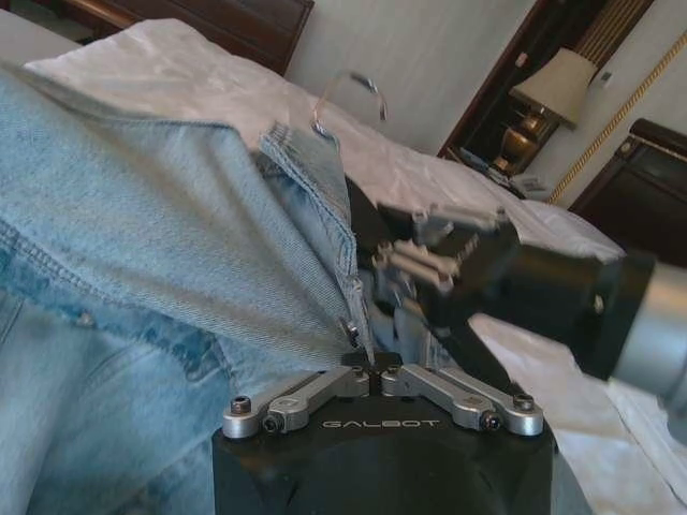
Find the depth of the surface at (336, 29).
That's 3.21 metres.
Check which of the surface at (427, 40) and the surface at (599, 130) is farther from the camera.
It would be the surface at (427, 40).
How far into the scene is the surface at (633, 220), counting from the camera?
I'd say 1.95 metres.
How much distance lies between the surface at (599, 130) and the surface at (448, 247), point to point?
They're about 2.55 metres apart.
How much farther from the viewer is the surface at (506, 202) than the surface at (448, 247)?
Just about 1.20 metres.
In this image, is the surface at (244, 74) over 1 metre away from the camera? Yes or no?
Yes.
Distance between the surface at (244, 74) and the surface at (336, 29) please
Looks like 2.27 metres.
